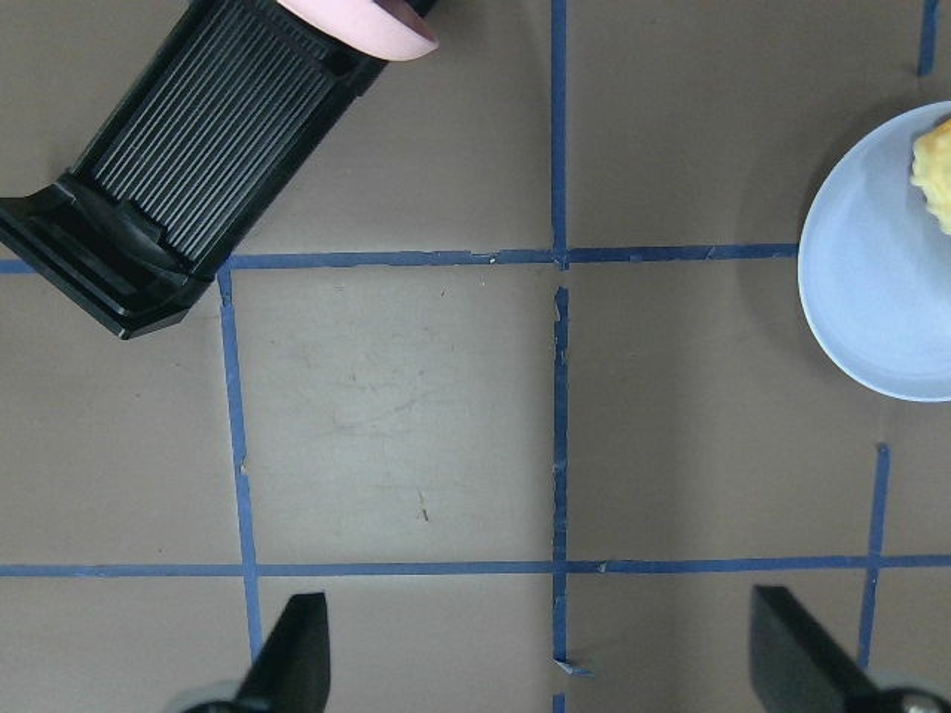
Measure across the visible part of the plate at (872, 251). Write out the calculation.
Physical size: about 17.3 cm
Opposite edges: (874, 131), (874, 388)
Size in the image = 388 - 131 = 257 px
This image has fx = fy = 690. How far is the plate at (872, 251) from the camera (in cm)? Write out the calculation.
Distance from the camera = focal length * physical size / size in the image = 690 * 17.3 / 257 = 46.4 cm
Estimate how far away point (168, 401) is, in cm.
51.2
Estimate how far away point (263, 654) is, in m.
0.120
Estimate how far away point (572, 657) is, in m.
0.550
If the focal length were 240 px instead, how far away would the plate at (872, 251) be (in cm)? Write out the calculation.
Distance from the camera = focal length * physical size / size in the image = 240 * 17.3 / 257 = 16.2 cm
